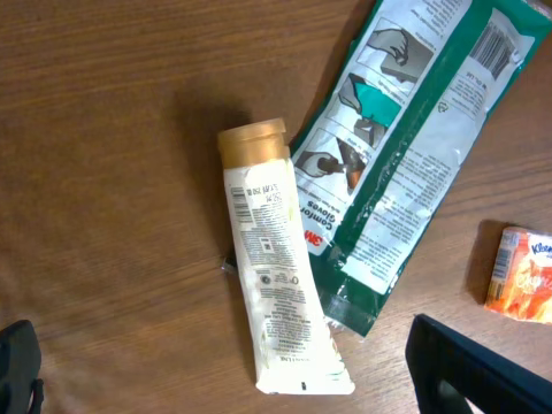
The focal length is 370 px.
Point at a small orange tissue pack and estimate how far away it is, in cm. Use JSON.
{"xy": [535, 260], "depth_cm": 31.1}
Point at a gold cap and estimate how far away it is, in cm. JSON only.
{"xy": [251, 143], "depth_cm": 24.0}
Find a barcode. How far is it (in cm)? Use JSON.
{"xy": [493, 47], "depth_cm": 29.5}
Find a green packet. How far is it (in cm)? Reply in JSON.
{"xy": [443, 52], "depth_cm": 28.8}
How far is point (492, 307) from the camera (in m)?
0.33
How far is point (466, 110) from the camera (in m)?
0.30
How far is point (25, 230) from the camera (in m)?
0.27
